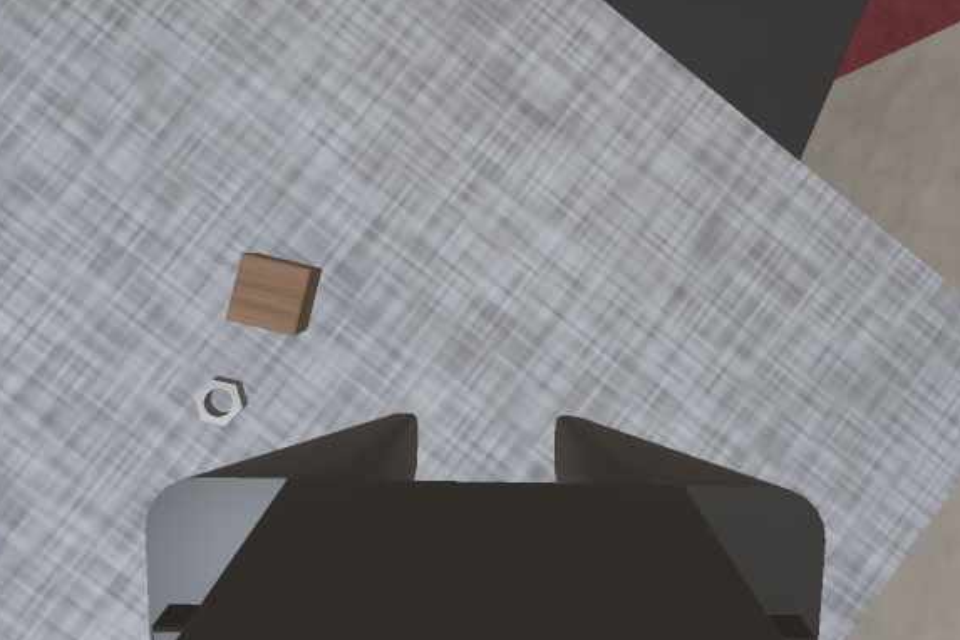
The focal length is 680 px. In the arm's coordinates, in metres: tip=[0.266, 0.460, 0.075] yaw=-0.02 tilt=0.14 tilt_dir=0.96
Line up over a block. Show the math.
Block: pixel (273, 294)
Going straight down, the gripper lands at: (467, 376)
Offset right in the image ≈ -0.071 m
Offset up in the image ≈ 0.034 m
Image right, in the arm's axes = (cos(yaw), sin(yaw)) = (cos(-0.02), sin(-0.02)) = (1.000, -0.020)
Image up, in the arm's axes = (-sin(yaw), cos(yaw)) = (0.020, 1.000)
Move = offset right × image right + offset up × image up = -0.071 × (1.000, -0.020) + 0.034 × (0.020, 1.000) = (-0.070, 0.035) m
New position = tip + move = (0.266, 0.460) + (-0.070, 0.035) = (0.196, 0.495) m
Length of the move = √((-0.070)² + 0.035²) = 0.078 m
Already lined up (within 0.02 m)? 0.078 ≥ 0.02, so no
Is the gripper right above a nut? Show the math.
Nut: pixel (208, 407)
Going straight down, the gripper lands at: (467, 376)
Offset right in the image ≈ -0.100 m
Offset up in the image ≈ -0.011 m
Image right, in the arm's axes = (cos(yaw), sin(yaw)) = (cos(-0.02), sin(-0.02)) = (1.000, -0.020)
Image up, in the arm's axes = (-sin(yaw), cos(yaw)) = (0.020, 1.000)
Move = offset right × image right + offset up × image up = -0.100 × (1.000, -0.020) + (-0.011) × (0.020, 1.000) = (-0.100, -0.009) m
New position = tip + move = (0.266, 0.460) + (-0.100, -0.009) = (0.166, 0.451) m
Length of the move = √((-0.100)² + (-0.009)²) = 0.100 m
Lined up (within 0.02 m)? 0.100 ≥ 0.02, so no
